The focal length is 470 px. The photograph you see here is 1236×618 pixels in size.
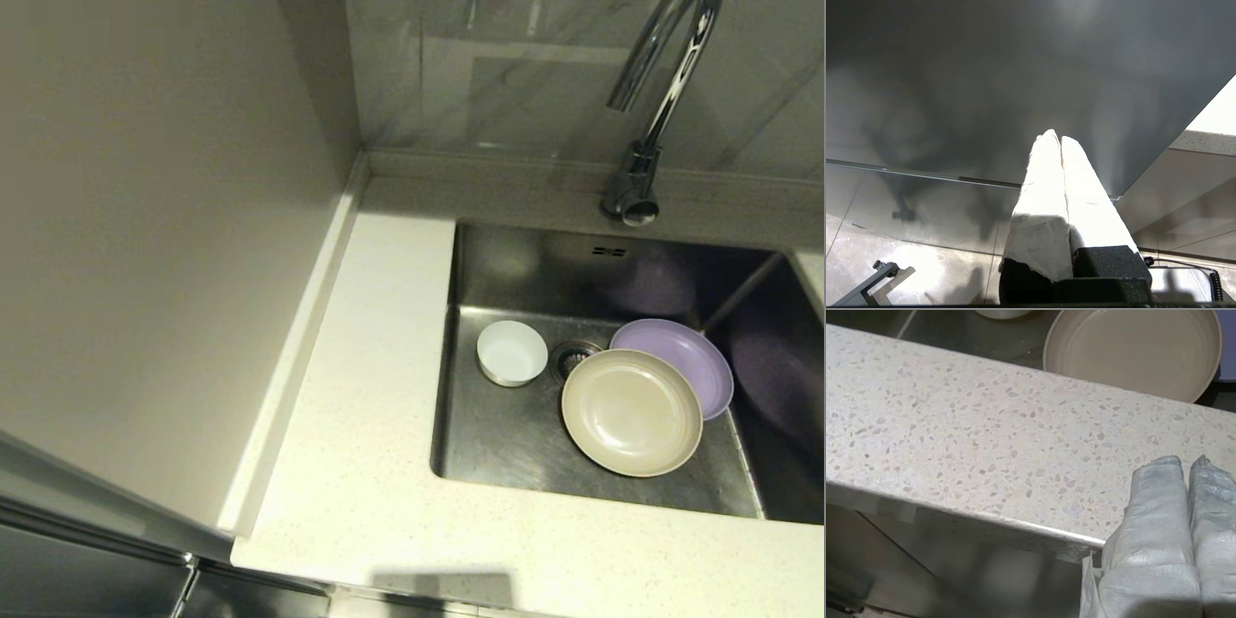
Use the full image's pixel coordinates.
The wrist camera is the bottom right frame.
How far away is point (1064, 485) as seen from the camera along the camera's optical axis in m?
0.260

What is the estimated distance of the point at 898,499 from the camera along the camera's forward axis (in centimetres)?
27.4

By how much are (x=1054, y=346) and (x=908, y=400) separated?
303 millimetres

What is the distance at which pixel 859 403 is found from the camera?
0.306m

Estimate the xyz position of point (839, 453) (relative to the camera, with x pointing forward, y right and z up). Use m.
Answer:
(0.291, -0.102, 0.004)

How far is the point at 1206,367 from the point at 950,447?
33.0 centimetres

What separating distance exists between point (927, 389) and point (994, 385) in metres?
0.040

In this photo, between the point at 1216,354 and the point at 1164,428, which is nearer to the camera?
the point at 1164,428

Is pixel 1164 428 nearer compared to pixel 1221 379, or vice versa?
pixel 1164 428

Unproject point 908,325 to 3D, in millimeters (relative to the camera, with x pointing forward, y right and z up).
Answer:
(643, -144, 168)

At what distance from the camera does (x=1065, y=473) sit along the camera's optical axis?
0.264m

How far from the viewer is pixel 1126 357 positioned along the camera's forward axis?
1.789ft

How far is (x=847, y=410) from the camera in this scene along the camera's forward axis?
30.4 cm

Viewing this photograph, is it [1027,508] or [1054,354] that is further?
[1054,354]

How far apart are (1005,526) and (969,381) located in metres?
0.096

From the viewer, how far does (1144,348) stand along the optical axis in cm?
54.1

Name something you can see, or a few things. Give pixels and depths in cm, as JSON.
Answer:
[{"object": "dishes", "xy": [1136, 331], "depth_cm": 55.3}, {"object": "counter", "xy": [887, 429], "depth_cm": 29.4}]

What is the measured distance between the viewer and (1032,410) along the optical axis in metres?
0.287
